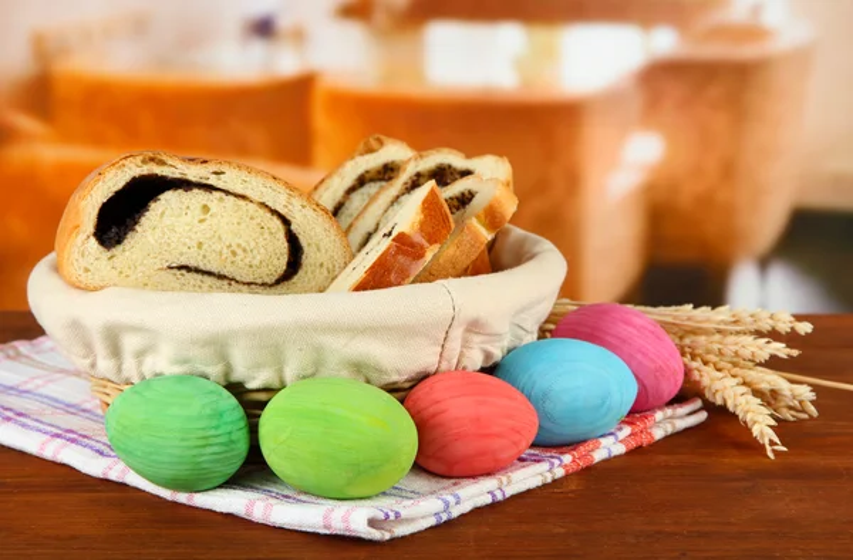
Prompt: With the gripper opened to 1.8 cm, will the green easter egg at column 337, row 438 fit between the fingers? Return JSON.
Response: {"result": false}

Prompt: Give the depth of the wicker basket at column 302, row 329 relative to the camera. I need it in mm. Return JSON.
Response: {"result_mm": 653}

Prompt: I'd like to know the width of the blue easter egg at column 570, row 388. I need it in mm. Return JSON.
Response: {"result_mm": 45}

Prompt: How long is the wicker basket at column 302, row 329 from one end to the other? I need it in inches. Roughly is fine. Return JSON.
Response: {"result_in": 8}

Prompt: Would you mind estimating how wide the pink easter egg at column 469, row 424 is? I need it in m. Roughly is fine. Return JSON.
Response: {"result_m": 0.04}

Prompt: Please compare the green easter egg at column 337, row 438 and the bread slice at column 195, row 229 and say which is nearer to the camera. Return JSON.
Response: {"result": "green easter egg"}

